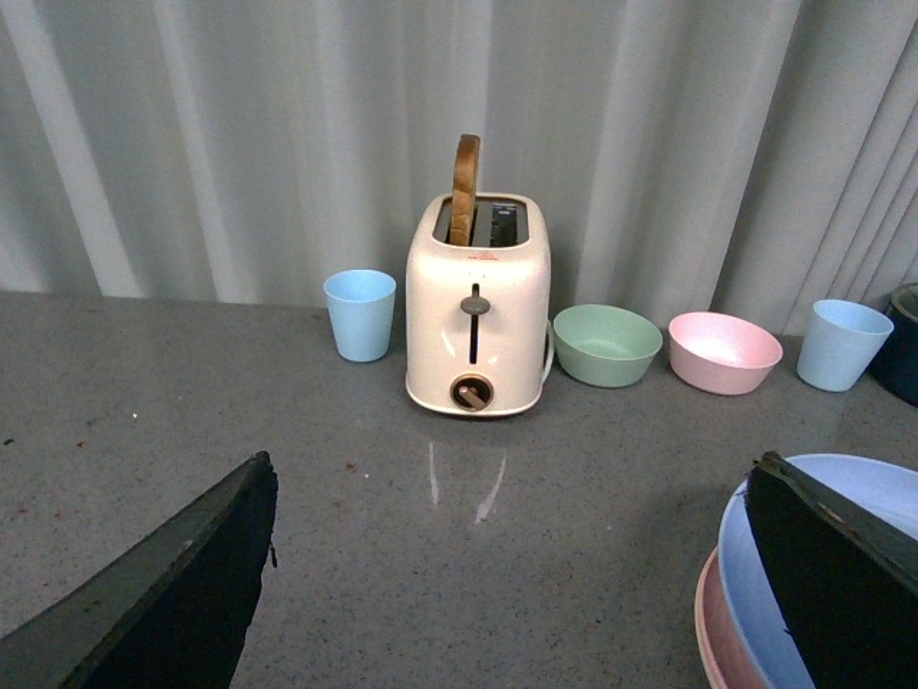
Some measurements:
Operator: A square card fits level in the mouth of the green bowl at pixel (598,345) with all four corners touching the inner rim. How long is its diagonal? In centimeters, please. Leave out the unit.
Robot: 11.3
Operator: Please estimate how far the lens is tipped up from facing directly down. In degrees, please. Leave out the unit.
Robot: 59
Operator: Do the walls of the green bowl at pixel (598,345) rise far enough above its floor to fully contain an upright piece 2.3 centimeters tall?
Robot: yes
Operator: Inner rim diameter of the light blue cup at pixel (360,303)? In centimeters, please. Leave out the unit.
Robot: 7.1
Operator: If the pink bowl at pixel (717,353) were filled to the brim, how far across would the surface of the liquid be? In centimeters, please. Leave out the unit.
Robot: 10.9
